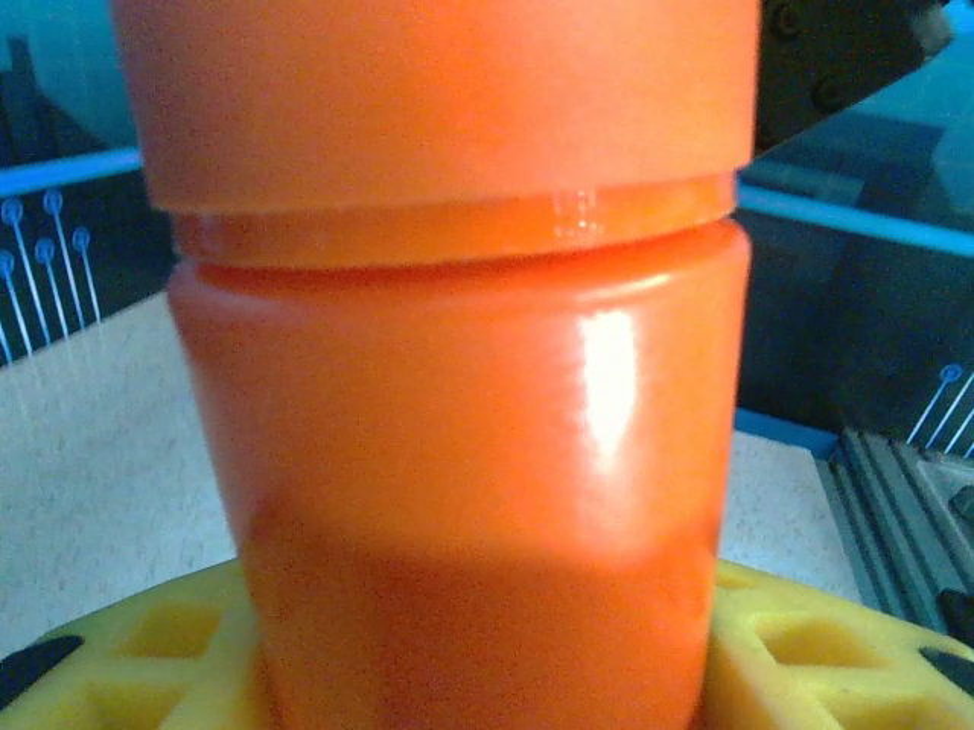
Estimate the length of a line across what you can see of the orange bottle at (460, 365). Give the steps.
Real size ≈ 4.7 cm
Edge pixels: (190, 365), (735, 365)
Apparent size = 735 - 190 = 545 px
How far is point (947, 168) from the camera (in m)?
0.496
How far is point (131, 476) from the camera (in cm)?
41.7
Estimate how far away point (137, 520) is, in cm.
38.4
